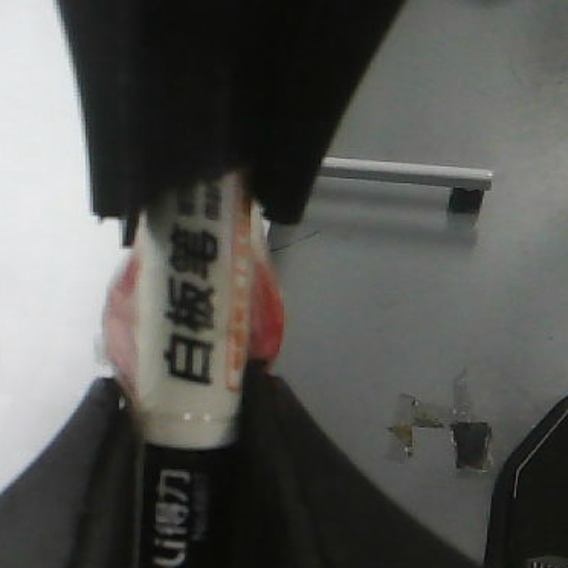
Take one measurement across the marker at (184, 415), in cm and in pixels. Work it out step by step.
Actual span ≈ 1.4 cm
Endpoints: (135, 415), (235, 417)
Span in the image = sqrt((235 - 135)^2 + (417 - 415)^2) = 100 px
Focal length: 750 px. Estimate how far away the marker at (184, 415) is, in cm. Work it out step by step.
Depth = focal length * actual span / span in the image = 750 * 1.4 / 100 = 10.5 cm
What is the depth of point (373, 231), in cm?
124.7
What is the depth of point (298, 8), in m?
0.083
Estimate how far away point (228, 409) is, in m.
0.107
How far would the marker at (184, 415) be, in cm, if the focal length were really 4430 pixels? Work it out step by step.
Depth = focal length * actual span / span in the image = 4430 * 1.4 / 100 = 62.0 cm
